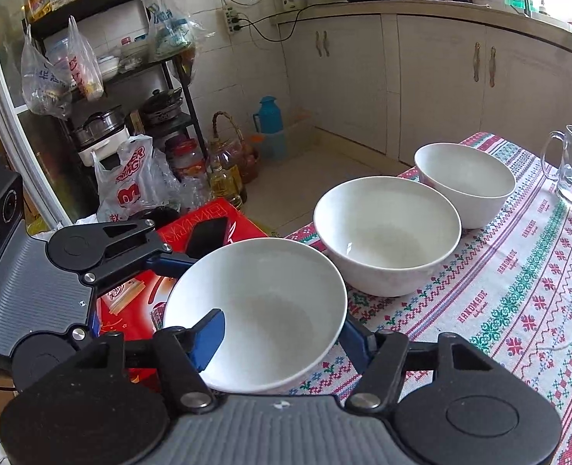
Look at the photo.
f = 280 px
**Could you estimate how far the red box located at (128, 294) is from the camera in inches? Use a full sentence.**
The camera sees the red box located at (128, 294) at a depth of 17.2 inches.

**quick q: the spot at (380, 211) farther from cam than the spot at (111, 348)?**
yes

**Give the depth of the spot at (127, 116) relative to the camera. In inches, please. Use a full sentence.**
The camera sees the spot at (127, 116) at a depth of 42.1 inches.

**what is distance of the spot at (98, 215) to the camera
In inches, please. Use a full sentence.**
In camera coordinates, the spot at (98, 215) has a depth of 39.6 inches.

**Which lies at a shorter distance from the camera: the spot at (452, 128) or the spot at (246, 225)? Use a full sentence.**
In the depth comparison of the spot at (452, 128) and the spot at (246, 225), the closer one is the spot at (246, 225).

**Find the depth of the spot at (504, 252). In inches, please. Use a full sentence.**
Along the camera's viewing axis, the spot at (504, 252) is 8.6 inches out.

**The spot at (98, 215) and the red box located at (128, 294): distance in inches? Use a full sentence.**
The red box located at (128, 294) lies at a distance from the spot at (98, 215) of about 30.6 inches.

